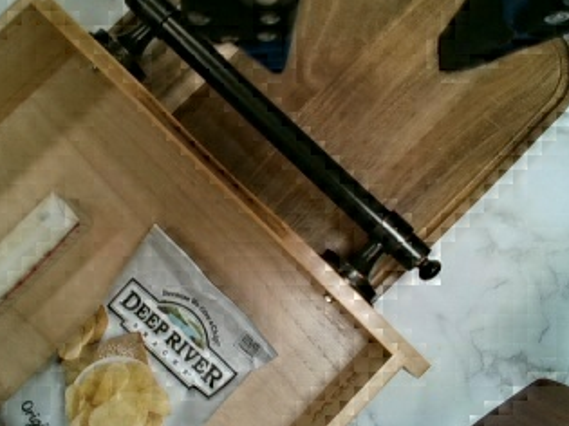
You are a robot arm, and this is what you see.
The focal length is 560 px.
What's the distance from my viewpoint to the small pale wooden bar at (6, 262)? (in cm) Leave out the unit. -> 39.3
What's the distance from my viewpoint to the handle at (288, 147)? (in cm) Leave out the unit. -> 38.2
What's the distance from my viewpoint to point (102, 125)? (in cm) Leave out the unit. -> 43.8
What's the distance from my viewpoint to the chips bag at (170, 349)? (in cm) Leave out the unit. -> 38.5
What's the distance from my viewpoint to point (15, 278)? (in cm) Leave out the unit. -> 39.7
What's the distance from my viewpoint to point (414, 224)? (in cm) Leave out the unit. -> 44.5
